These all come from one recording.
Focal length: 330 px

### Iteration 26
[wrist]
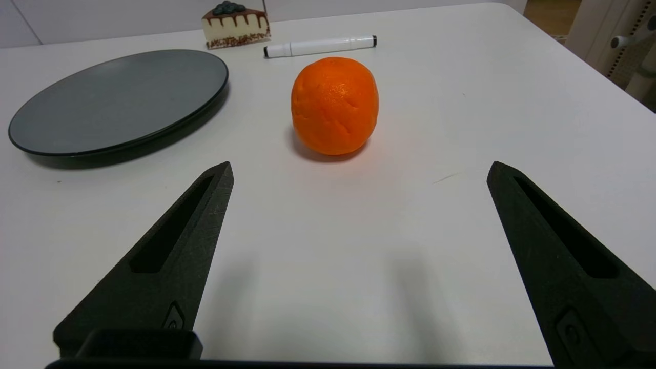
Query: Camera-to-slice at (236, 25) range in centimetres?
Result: 48.3

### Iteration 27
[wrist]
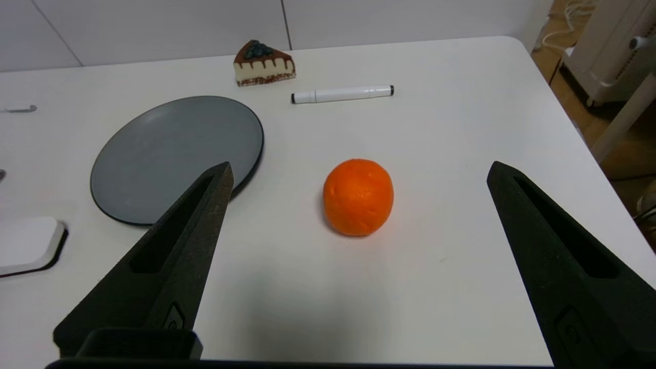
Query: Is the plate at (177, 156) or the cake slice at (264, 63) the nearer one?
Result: plate

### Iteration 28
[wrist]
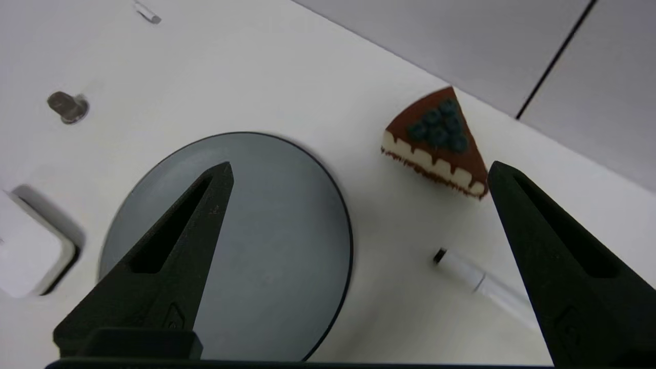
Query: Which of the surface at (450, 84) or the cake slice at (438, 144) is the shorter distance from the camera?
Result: cake slice at (438, 144)
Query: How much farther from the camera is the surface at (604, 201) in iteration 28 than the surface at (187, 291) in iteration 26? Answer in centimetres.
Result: 19.3
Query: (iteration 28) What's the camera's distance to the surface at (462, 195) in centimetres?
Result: 29.8
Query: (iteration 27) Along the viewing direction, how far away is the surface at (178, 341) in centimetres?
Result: 6.2
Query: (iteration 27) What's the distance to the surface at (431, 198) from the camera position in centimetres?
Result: 39.0
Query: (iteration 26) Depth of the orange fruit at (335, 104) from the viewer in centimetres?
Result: 25.3
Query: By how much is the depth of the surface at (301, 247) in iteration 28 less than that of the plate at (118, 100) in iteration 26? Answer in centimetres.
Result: 10.2
